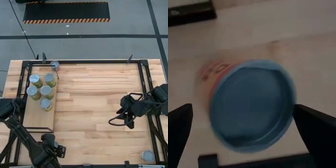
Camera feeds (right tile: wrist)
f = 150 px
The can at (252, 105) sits 0.008 m from the gripper's fingertips.
